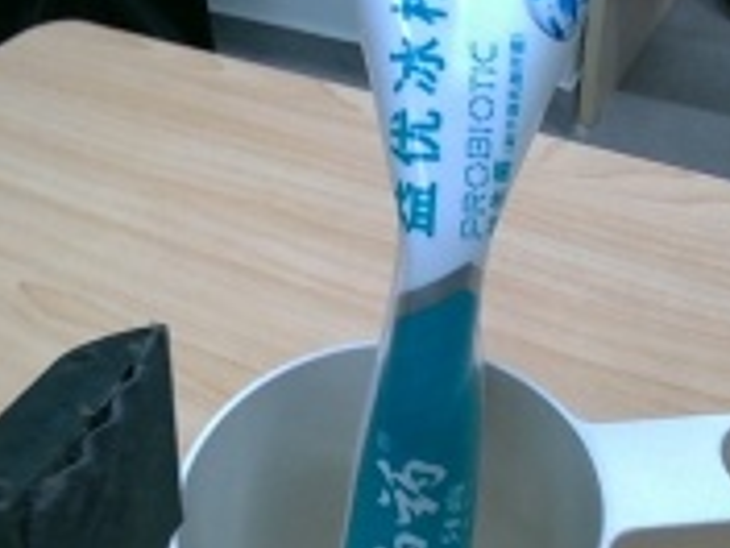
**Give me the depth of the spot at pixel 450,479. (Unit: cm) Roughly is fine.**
15 centimeters

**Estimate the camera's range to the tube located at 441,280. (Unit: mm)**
138 millimeters

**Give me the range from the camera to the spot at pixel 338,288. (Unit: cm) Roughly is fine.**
34 centimeters

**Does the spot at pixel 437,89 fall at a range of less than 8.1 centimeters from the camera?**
Nope

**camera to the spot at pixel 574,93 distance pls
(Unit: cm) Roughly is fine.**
143 centimeters

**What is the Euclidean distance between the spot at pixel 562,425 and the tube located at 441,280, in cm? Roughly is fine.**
4 centimeters

